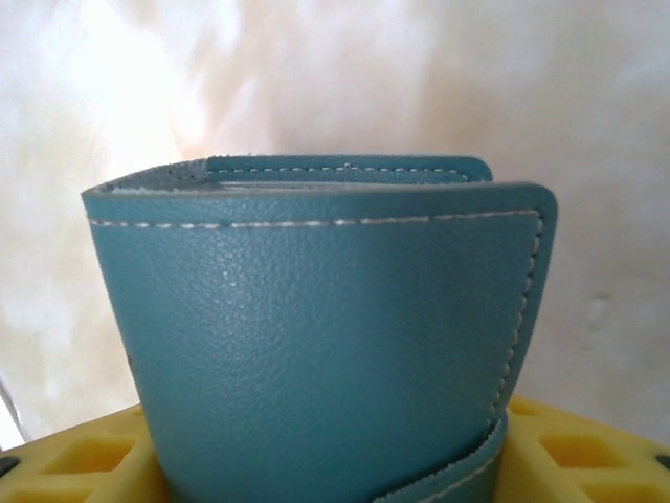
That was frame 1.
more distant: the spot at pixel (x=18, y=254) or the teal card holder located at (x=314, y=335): the spot at pixel (x=18, y=254)
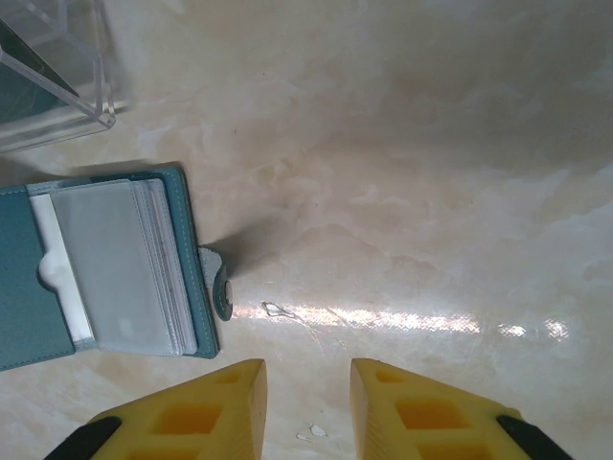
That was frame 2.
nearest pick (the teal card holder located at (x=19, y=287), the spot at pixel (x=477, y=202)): the spot at pixel (x=477, y=202)
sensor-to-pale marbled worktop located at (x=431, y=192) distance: 150mm
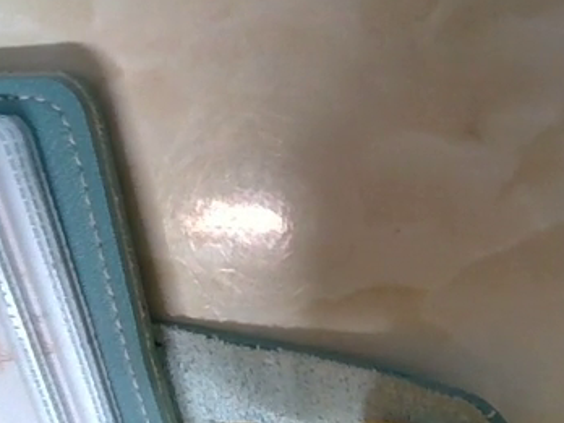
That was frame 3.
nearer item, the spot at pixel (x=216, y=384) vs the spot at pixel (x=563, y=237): the spot at pixel (x=563, y=237)
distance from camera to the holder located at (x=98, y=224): 91mm
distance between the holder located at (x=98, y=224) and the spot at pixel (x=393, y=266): 42mm
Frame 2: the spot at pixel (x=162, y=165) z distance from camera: 187mm
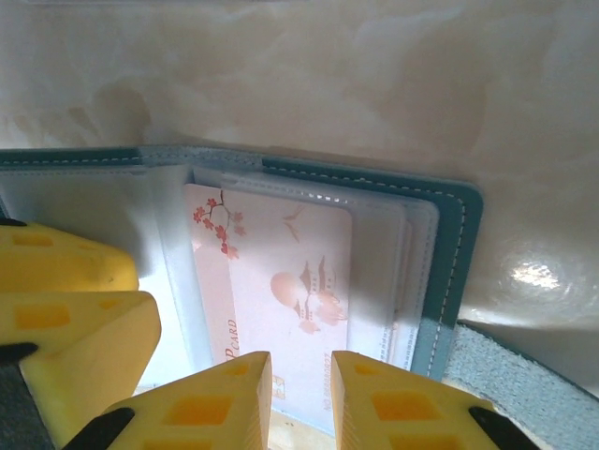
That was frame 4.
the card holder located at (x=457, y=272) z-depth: 96mm
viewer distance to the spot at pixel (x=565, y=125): 73mm
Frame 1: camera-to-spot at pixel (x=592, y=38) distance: 115mm
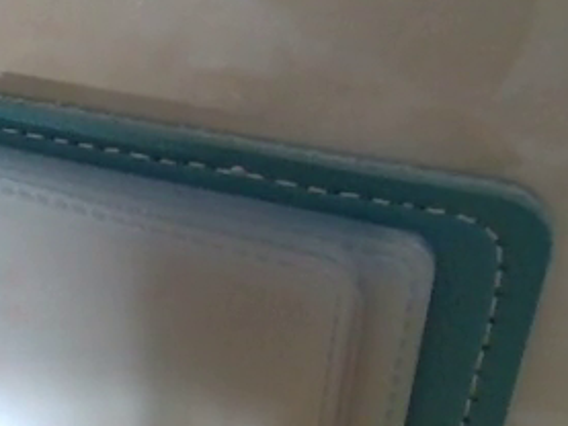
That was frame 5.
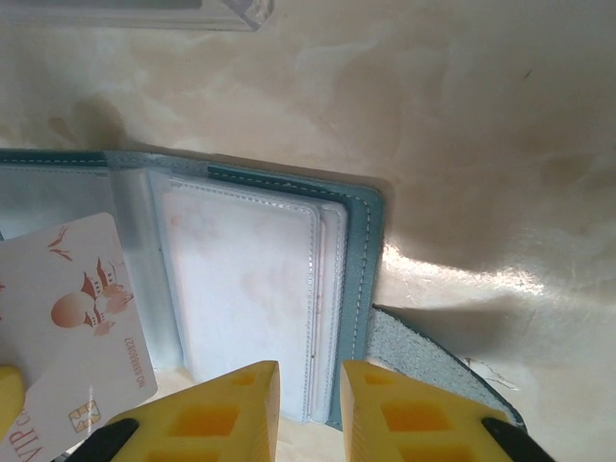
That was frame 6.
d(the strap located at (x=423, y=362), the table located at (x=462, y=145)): 69mm
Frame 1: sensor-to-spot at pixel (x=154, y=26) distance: 112mm
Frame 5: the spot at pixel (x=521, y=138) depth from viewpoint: 72mm
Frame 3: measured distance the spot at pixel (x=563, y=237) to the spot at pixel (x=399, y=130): 23mm
